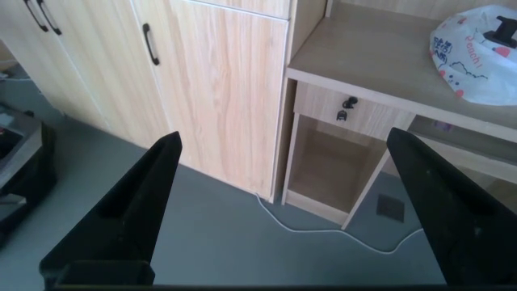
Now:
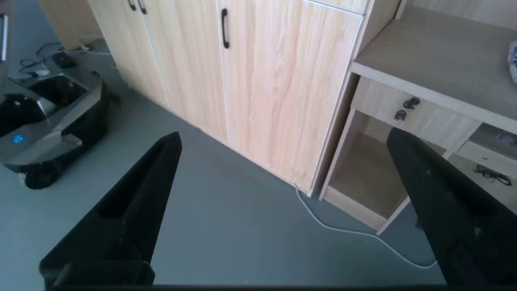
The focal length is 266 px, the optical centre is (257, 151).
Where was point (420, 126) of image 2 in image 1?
[362, 124]
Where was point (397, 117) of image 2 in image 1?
[339, 118]
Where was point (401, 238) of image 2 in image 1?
[365, 229]
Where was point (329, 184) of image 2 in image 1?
[289, 188]
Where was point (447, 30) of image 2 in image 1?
[374, 24]
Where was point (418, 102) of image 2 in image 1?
[355, 101]
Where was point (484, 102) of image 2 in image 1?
[415, 95]
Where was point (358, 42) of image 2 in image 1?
[288, 47]
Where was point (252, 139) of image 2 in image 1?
[203, 154]
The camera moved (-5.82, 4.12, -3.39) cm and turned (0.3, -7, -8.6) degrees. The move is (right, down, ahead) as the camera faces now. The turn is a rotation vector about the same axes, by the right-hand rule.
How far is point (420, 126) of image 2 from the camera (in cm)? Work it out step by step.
Match in image 1: (362, 124)
Lens distortion: small
Corrected for the turn = (362, 124) rotated by (-0.3, 7, 8.6) degrees = (405, 143)
Disparity in y = 143 - 126 = 17 px
Pixels from centre = 143 - 151 = -8 px
Depth = (focal length * move down - pixels from centre * move ahead) / disparity = (266 * 4.12 - (-8) * (-3.39)) / 17 = (1095.92 - 27.12) / 17 = 1068.8 / 17 = 62.9 cm
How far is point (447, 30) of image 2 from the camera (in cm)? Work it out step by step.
Match in image 1: (374, 24)
Lens distortion: small
Corrected for the turn = (374, 24) rotated by (-0.3, 7, 8.6) degrees = (434, 40)
Disparity in x = 434 - 447 = -13 px
Pixels from centre = 434 - 257 = 177 px
Depth = (focal length * move right - pixels from centre * move ahead) / disparity = (266 * (-5.82) - 177 * (-3.39)) / (-13) = (-1548.12 - (-600.03)) / (-13) = -948.09 / (-13) = 72.9 cm
